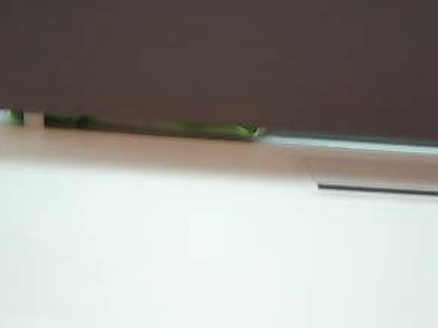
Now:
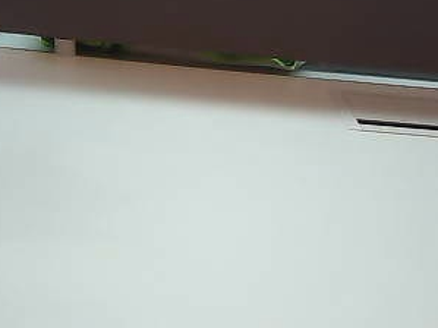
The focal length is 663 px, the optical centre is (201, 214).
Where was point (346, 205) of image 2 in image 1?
[308, 271]
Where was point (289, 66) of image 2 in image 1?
[252, 133]
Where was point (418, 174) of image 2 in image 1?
[376, 237]
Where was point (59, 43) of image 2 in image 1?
[27, 116]
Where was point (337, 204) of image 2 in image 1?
[299, 269]
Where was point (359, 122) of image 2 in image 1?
[320, 187]
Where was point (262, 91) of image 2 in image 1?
[226, 158]
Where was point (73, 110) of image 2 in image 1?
[42, 183]
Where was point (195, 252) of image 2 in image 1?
[161, 323]
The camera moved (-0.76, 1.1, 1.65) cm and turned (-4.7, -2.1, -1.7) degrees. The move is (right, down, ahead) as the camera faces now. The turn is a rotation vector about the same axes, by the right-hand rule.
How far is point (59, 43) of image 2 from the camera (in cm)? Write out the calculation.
Same point in image 1: (27, 116)
Lens distortion: small
Corrected for the turn = (27, 116) rotated by (4.7, 2.1, 1.7) degrees = (54, 56)
Disparity in y = 56 − 43 = 13 px
Pixels from centre = 56 − 214 = -158 px
Depth = (focal length × move down − pixels from centre × move ahead) ÷ disparity = (663 × 1.1 − (-158) × 1.65) ÷ 13 = (729.3 − (-260.7)) ÷ 13 = 990 ÷ 13 = 76.2 cm
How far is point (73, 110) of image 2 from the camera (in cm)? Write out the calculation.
Same point in image 1: (42, 183)
Lens distortion: small
Corrected for the turn = (42, 183) rotated by (4.7, 2.1, 1.7) degrees = (68, 124)
Disparity in y = 124 − 110 = 14 px
Pixels from centre = 124 − 214 = -90 px
Depth = (focal length × move down − pixels from centre × move ahead) ÷ disparity = (663 × 1.1 − (-90) × 1.65) ÷ 14 = (729.3 − (-148.5)) ÷ 14 = 877.8 ÷ 14 = 62.7 cm
